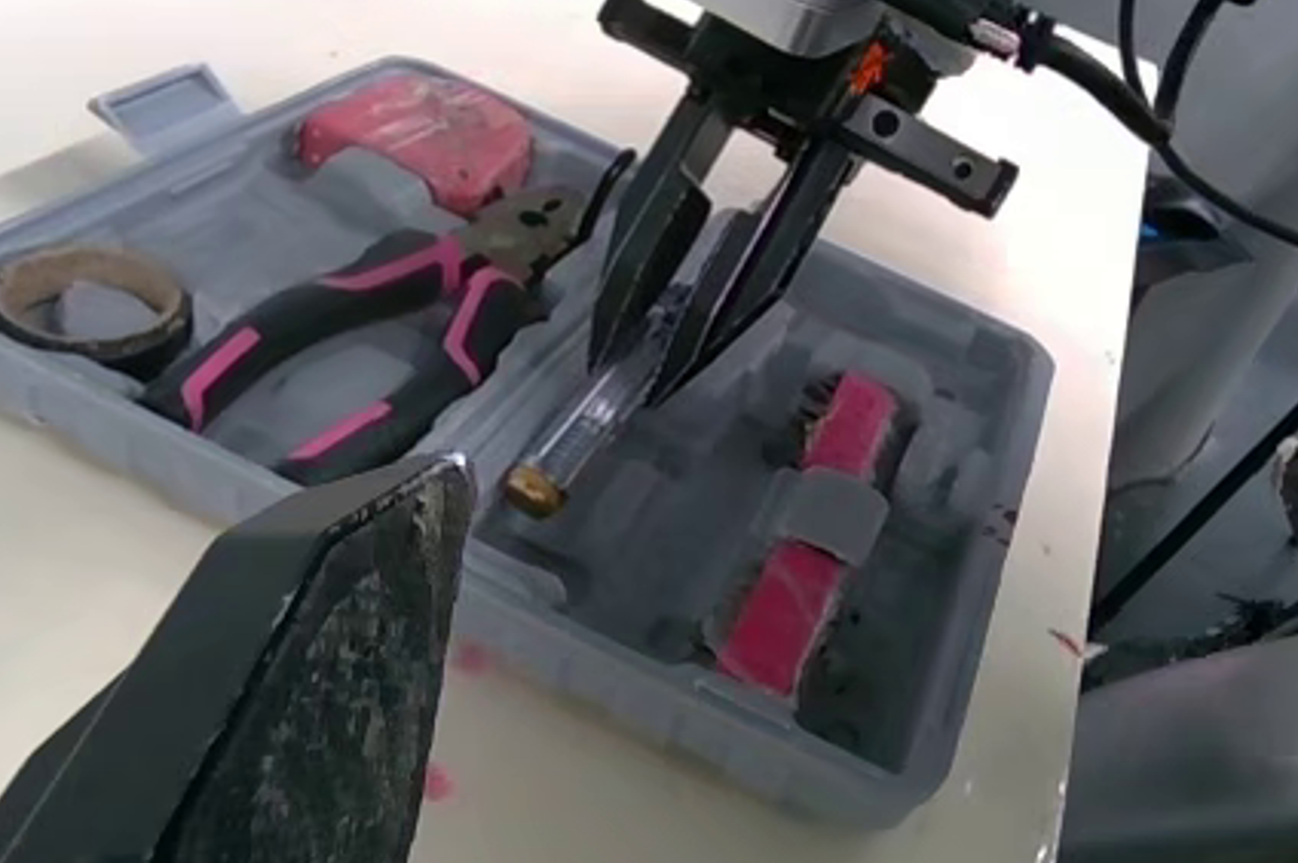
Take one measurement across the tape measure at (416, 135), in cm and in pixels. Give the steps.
Physical size ≈ 6.1 cm
Edges: (322, 105), (532, 172)
Size in pixels = √((532 - 322)² + (172 - 105)²) = 220 px
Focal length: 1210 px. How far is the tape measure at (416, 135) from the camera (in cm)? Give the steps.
Depth = focal length × physical size / size in pixels = 1210 × 6.1 / 220 = 33.5 cm
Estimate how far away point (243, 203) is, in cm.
30.1
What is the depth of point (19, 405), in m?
0.23
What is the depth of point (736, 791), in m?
0.22
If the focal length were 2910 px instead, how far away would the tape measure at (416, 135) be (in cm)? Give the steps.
Depth = focal length × physical size / size in pixels = 2910 × 6.1 / 220 = 80.7 cm
